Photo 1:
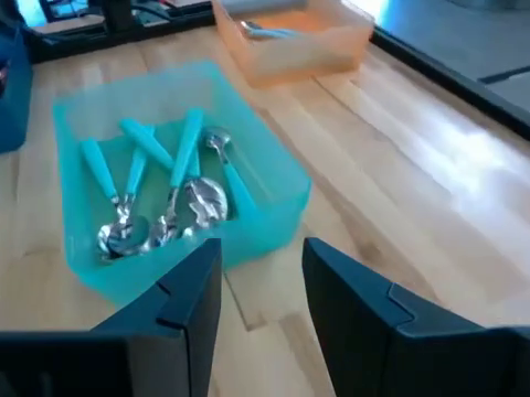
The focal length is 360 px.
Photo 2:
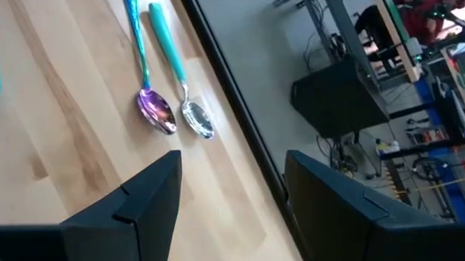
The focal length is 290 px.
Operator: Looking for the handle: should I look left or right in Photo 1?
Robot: left
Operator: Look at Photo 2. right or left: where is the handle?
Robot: left
